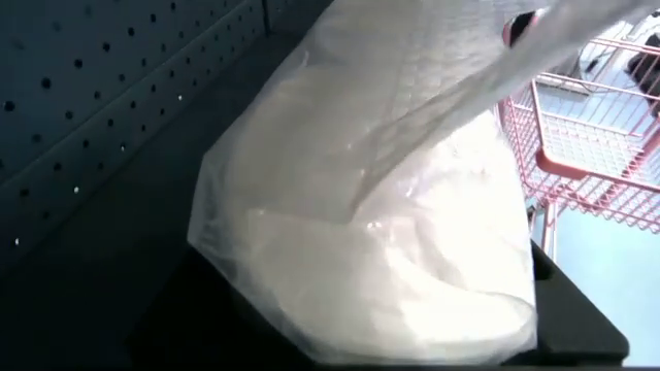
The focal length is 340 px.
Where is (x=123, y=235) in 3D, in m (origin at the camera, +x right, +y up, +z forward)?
(-0.149, -0.033, 0.244)

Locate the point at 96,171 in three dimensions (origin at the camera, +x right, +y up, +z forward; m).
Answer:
(-0.183, 0.015, 0.266)

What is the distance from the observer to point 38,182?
22.7 centimetres

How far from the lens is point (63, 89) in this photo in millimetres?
228

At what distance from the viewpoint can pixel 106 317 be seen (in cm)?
20.9

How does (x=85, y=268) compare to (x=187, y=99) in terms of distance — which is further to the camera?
(x=187, y=99)

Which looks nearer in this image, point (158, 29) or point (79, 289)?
point (79, 289)

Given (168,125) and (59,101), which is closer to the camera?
(59,101)

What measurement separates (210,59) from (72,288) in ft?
0.846

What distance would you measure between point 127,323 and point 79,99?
0.160 metres

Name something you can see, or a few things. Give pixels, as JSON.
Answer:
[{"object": "pink cart", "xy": [608, 154]}]

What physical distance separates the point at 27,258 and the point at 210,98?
0.680 ft

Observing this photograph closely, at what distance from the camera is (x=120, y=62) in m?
0.263

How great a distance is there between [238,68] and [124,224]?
0.226m

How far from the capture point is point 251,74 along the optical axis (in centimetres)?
38.8

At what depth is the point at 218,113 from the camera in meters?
0.339

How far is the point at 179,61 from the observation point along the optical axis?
0.325 meters

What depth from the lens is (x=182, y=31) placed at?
318 millimetres
